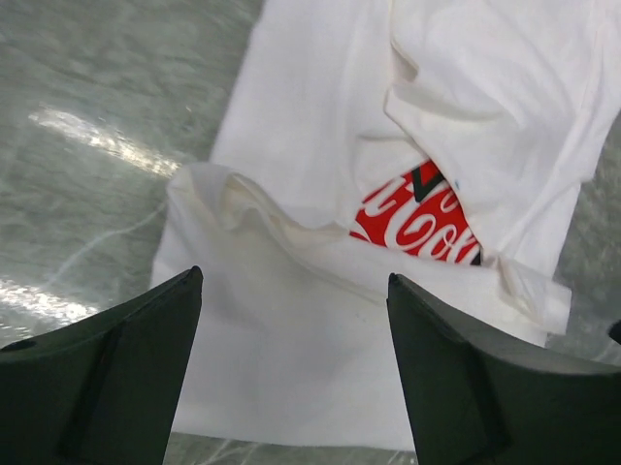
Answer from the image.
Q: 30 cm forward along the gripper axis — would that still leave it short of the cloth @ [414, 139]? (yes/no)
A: no
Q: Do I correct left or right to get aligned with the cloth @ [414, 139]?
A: Looks like right.
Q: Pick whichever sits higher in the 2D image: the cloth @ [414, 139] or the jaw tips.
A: The cloth @ [414, 139] is higher in the 2D image.
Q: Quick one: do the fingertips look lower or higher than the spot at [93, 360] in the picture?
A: The fingertips are higher in the picture.
